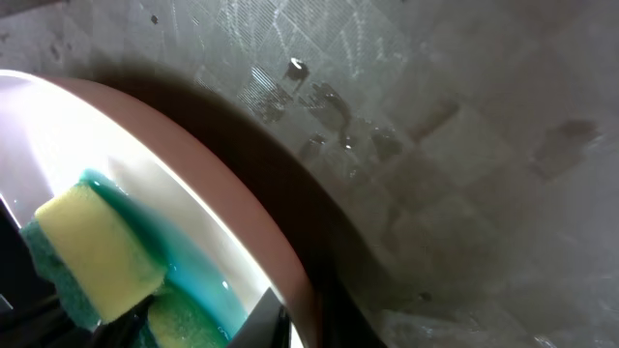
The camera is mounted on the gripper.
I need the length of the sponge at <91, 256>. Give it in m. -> I'd guess 0.052 m.
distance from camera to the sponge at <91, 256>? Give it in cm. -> 11.8 cm, roughly.
